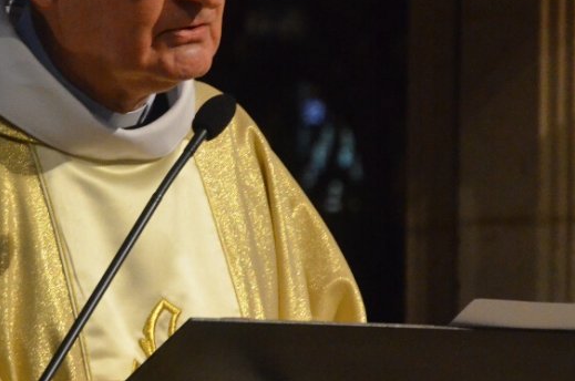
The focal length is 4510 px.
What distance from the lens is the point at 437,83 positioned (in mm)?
11656

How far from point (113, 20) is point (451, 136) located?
18.4ft

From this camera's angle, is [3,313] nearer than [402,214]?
Yes

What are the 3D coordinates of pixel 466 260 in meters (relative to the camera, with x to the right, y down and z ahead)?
(0.45, 0.17, 11.24)

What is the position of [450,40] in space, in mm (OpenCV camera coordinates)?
(420, -387, 11648)

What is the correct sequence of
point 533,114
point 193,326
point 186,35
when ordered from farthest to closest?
1. point 533,114
2. point 186,35
3. point 193,326

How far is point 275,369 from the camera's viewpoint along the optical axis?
4772 mm

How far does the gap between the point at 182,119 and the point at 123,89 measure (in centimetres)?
16

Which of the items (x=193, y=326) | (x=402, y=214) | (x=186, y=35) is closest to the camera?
(x=193, y=326)

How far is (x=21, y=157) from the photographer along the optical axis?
637 centimetres

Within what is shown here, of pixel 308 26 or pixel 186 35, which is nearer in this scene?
pixel 186 35

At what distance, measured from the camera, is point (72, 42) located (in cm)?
614

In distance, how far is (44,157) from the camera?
21.0 feet

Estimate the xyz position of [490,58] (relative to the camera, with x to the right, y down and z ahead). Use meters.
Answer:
(0.51, -0.33, 11.26)

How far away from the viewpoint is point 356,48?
17.4 m

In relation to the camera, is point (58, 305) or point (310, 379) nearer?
point (310, 379)

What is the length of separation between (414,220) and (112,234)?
5253 millimetres

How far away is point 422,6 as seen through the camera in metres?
11.9

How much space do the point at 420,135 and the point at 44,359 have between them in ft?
19.0

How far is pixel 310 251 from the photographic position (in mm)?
6722

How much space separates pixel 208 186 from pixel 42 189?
16.8 inches

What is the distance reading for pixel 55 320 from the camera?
609 centimetres

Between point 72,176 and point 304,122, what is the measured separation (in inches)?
436
